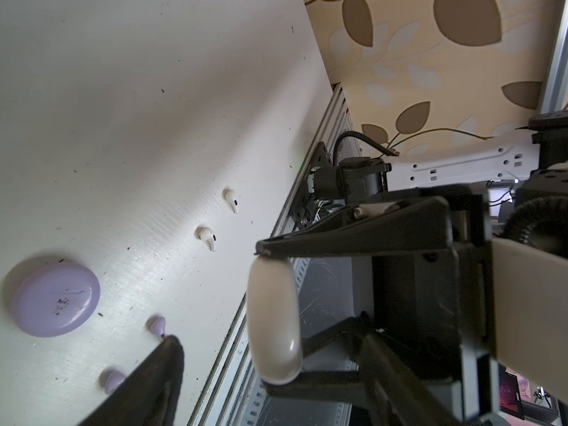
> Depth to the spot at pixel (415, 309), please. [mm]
125 mm
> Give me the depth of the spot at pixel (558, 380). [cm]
9.1 cm
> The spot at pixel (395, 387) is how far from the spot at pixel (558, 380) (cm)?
7.0 cm
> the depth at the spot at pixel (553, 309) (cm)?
9.3 cm
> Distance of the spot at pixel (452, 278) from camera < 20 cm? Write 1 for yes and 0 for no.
1
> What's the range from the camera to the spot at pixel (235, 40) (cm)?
33.6 cm
